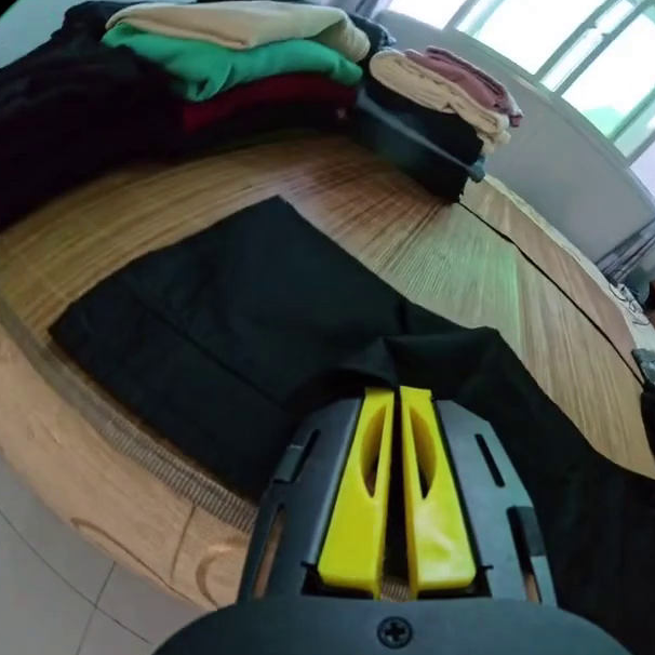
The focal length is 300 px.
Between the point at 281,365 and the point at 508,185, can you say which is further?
the point at 508,185

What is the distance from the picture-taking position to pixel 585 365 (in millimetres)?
517

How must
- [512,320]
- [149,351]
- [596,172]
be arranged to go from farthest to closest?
[596,172] → [512,320] → [149,351]

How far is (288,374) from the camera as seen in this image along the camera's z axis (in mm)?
239

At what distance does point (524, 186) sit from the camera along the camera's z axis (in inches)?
85.04

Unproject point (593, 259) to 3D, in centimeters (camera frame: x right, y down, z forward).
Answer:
(237.7, -78.6, 211.2)

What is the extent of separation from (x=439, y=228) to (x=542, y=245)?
74.4cm

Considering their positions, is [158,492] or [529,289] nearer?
[158,492]

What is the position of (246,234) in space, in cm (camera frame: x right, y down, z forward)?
(-9.3, -10.7, 34.6)

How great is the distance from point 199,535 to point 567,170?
10.145 feet

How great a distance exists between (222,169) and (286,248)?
22.0cm

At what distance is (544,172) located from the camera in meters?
2.023

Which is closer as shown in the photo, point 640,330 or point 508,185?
point 640,330

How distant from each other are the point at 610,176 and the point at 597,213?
37.2 cm

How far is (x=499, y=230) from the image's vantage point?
0.801 meters

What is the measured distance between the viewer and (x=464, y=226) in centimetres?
68.4

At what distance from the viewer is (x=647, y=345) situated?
3.457ft

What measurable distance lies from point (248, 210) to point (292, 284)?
0.142 meters

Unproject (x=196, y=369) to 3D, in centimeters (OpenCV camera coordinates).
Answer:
(-9.8, 2.7, 21.7)

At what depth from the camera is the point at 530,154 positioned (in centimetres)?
201.3

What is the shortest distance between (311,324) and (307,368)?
50 millimetres

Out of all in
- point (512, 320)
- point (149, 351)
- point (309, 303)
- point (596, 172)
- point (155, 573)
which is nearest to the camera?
point (155, 573)

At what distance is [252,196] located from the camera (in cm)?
41.4
